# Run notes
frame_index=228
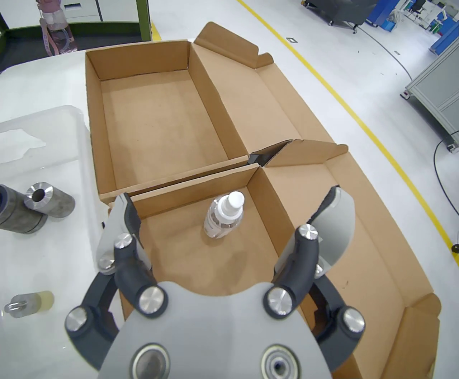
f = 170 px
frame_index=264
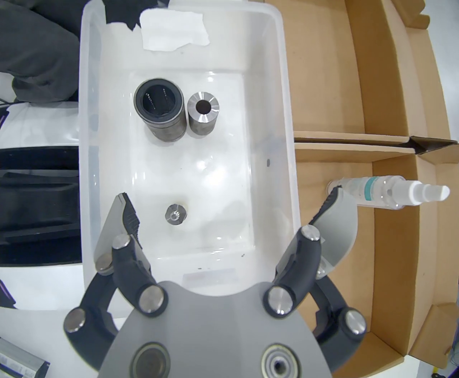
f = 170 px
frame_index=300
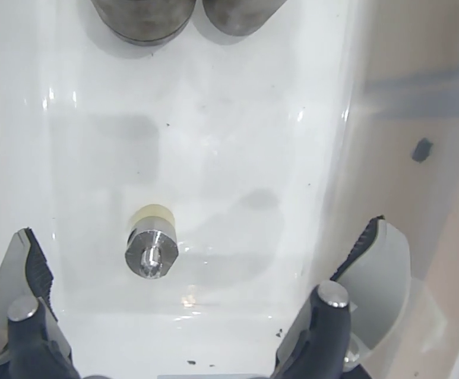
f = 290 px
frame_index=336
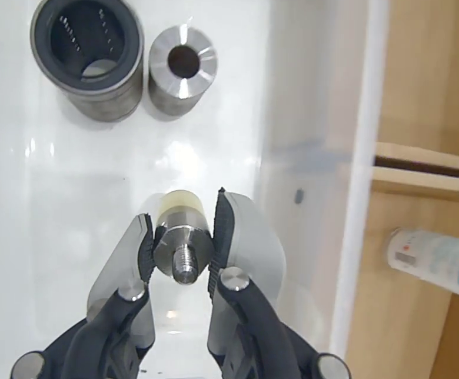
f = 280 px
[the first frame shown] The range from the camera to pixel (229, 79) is 0.359 meters.
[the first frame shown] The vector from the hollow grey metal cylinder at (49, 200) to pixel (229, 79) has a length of 0.370 meters.
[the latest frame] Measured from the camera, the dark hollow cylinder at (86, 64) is 0.185 meters away.
